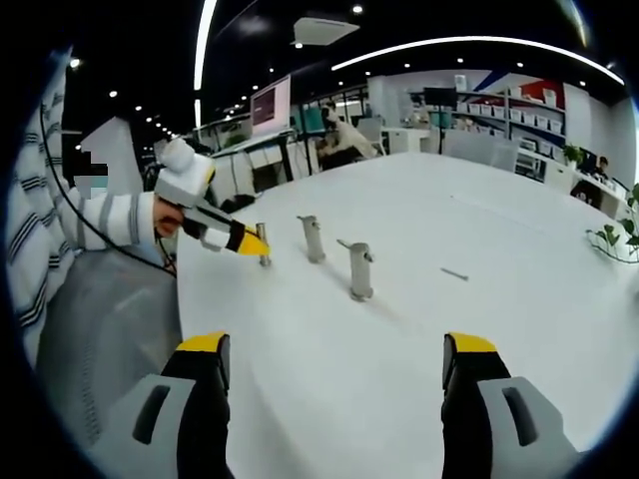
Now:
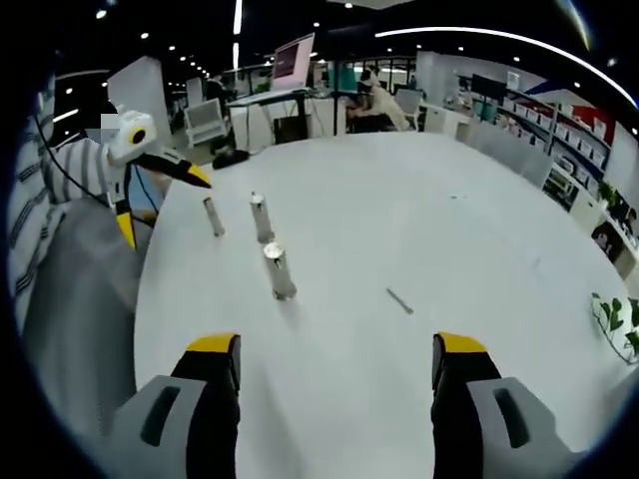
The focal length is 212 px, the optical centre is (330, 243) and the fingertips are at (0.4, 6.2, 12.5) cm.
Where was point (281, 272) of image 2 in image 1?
[365, 269]
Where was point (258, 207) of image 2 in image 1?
[312, 225]
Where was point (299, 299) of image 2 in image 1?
[380, 297]
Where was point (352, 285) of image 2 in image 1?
[414, 274]
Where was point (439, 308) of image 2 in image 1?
[484, 272]
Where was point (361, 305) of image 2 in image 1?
[430, 285]
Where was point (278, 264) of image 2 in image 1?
[368, 259]
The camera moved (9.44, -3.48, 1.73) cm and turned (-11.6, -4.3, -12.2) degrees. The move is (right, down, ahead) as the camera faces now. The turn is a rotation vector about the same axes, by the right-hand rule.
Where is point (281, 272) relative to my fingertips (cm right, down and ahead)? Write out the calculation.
In image 1: (365, 269)
Lens distortion: small
Corrected for the turn = (365, 269) rotated by (11.6, 4.3, 12.2) degrees = (379, 235)
Parallax in x = 379 − 281 = 98 px
Pixels from centre = 379 − 330 = 49 px
Depth = (focal length × move right − pixels from centre × move ahead) ÷ parallax = (212 × 9.44 − 49 × 1.73) ÷ 98 = (2001.28 − 84.77) ÷ 98 = 1916.51 ÷ 98 = 19.6 cm
Right of the camera ≈ -4.7 cm
Down from the camera ≈ 2.8 cm
Offset = (right, down, depth) − fingertips = (-4.7, 2.8, 19.6) − (0.4, 6.2, 12.5) = (-5.1, -3.4, 7.1) cm
If I closed now, would that point be between the fingertips? no
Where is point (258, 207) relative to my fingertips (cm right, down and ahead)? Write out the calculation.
In image 1: (312, 225)
Lens distortion: small
Corrected for the turn = (312, 225) rotated by (11.6, 4.3, 12.2) degrees = (337, 179)
Parallax in x = 337 − 258 = 79 px
Pixels from centre = 337 − 330 = 7 px
Depth = (focal length × move right − pixels from centre × move ahead) ÷ parallax = (212 × 9.44 − 7 × 1.73) ÷ 79 = (2001.28 − 12.11) ÷ 79 = 1989.17 ÷ 79 = 25.2 cm
Right of the camera ≈ -9.0 cm
Down from the camera ≈ -4.6 cm
Offset = (right, down, depth) − fingertips = (-9.0, -4.6, 25.2) − (0.4, 6.2, 12.5) = (-9.4, -10.8, 12.7) cm
If I closed now, would that point be between the fingertips? no
